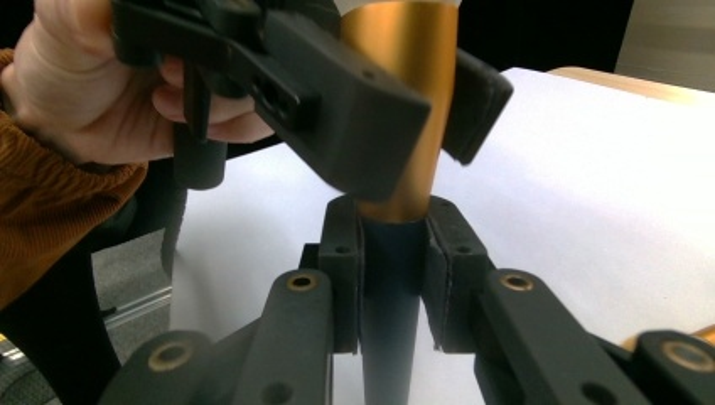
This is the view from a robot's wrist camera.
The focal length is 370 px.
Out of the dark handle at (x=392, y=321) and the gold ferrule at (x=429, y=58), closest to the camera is the gold ferrule.
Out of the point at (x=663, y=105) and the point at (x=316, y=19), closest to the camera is the point at (x=316, y=19).
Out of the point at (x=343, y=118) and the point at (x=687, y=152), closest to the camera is the point at (x=343, y=118).
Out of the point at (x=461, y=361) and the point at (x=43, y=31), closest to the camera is the point at (x=43, y=31).
